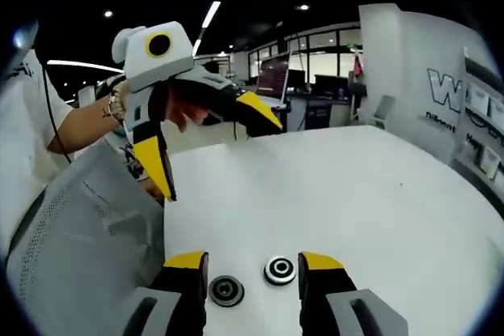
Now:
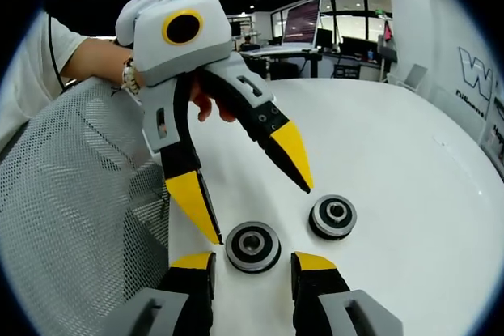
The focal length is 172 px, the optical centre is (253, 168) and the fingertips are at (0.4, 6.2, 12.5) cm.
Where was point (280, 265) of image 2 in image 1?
[245, 301]
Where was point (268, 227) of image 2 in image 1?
[235, 278]
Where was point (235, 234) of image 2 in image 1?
[214, 283]
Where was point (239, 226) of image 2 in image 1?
[216, 278]
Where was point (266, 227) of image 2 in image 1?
[234, 279]
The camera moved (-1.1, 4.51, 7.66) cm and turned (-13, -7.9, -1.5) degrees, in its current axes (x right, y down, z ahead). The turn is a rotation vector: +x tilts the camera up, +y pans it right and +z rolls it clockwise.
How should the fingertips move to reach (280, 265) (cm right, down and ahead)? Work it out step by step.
Same point in image 1: (245, 301)
Lens distortion: too large to triangulate
Estimated depth ≈ 12.3 cm
Right of the camera ≈ 2.2 cm
Down from the camera ≈ 7.9 cm
From the fingertips = (right, down, depth) - fingertips = (2.2, 7.9, 12.3) - (0.4, 6.2, 12.5) = (1.8, 1.7, -0.2) cm
Is that point where the fingertips would close? maybe
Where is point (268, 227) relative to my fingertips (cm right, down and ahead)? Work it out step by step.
Same point in image 1: (235, 278)
Lens distortion: too large to triangulate
Estimated depth ≈ 13.3 cm
Right of the camera = (x - centre x) · depth / focal length = (268 - 253) · 13.3 / 172 = 1.2 cm
Down from the camera = (y - centre y) · depth / focal length = (227 - 168) · 13.3 / 172 = 4.6 cm
From the fingertips = (right, down, depth) - fingertips = (1.2, 4.6, 13.3) - (0.4, 6.2, 12.5) = (0.8, -1.6, 0.8) cm
Is that point where the fingertips would close? maybe
